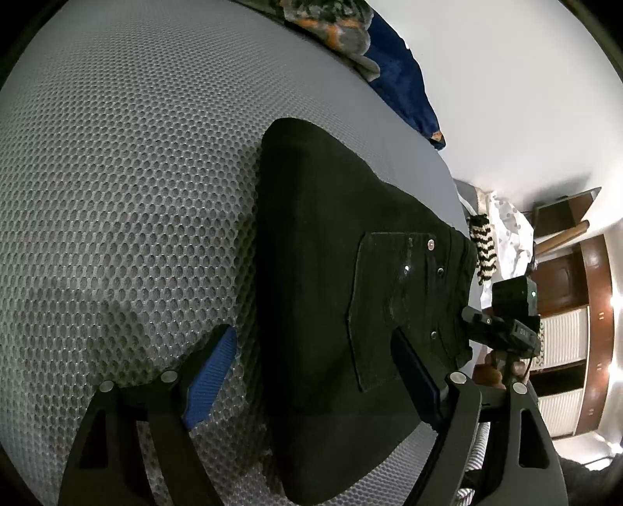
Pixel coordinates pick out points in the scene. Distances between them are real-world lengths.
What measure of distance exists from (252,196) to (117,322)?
0.108m

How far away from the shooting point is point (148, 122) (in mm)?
103

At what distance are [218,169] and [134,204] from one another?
5.8cm

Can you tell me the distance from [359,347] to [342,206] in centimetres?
8.3

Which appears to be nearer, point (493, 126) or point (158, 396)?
point (158, 396)

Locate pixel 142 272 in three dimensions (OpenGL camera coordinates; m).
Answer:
(-0.081, -0.003, -0.095)

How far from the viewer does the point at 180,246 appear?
111mm

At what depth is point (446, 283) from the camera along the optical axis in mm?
226

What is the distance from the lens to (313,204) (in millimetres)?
123

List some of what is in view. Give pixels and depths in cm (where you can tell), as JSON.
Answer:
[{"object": "grey honeycomb-mesh mattress", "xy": [128, 202]}, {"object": "blue floral blanket", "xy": [393, 78], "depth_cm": 34.7}, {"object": "black-and-white striped cloth", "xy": [484, 249], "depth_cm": 75.3}, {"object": "white wall", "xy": [518, 97]}]

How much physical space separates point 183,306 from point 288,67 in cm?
27.1

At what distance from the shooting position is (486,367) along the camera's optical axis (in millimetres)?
270

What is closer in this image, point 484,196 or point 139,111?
point 139,111

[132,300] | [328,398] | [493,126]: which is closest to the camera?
[132,300]

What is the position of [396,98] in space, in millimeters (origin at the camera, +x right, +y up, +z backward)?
(178, 349, -394)

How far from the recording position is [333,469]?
0.105m

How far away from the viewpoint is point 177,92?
11.8 centimetres

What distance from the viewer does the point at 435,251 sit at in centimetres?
20.6
